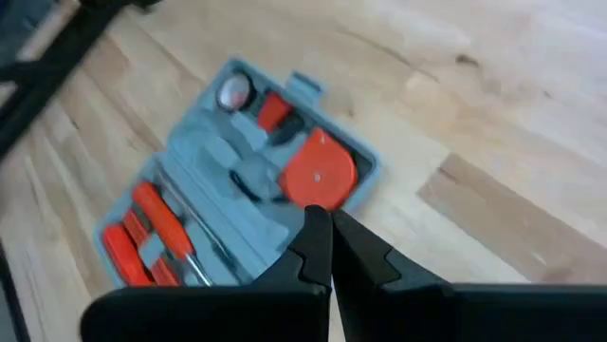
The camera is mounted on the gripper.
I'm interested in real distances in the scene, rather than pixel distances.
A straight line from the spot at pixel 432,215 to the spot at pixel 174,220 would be 9.1 inches long.
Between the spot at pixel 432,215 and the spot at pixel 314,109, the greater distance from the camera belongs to the spot at pixel 314,109.
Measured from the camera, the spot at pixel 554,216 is 7.9 inches away.
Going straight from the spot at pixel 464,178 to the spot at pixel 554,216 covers 2.3 inches.
